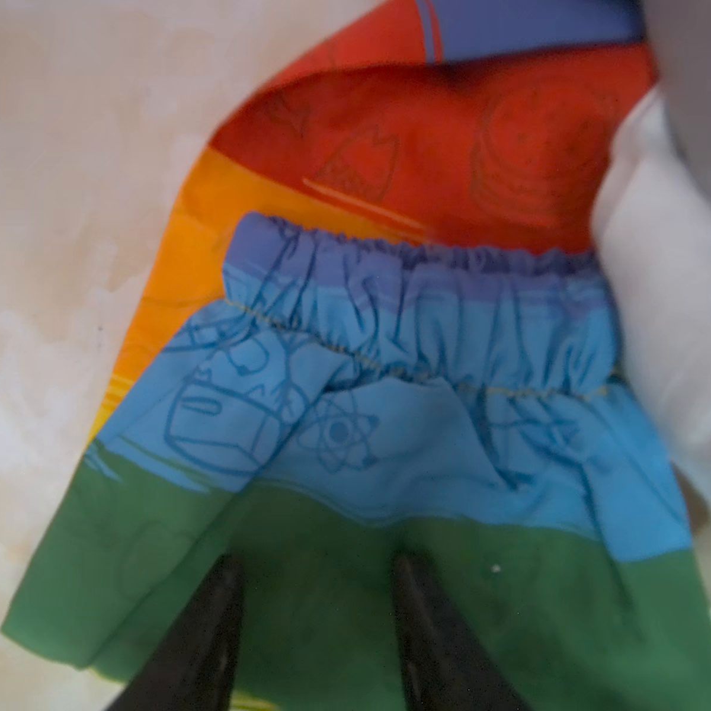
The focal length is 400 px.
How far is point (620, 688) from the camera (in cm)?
7.7
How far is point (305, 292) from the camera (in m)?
0.081
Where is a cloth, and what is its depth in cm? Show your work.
Pixel: (287, 455)
Endpoints: (94, 440), (684, 511)
Size in pixels = √((684 - 94)² + (511 - 440)²) = 594 px
True size ≈ 11.9 cm
Distance = focal length · true size / size in pixels = 400 · 11.9 / 594 = 8.0 cm
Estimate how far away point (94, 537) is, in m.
0.087
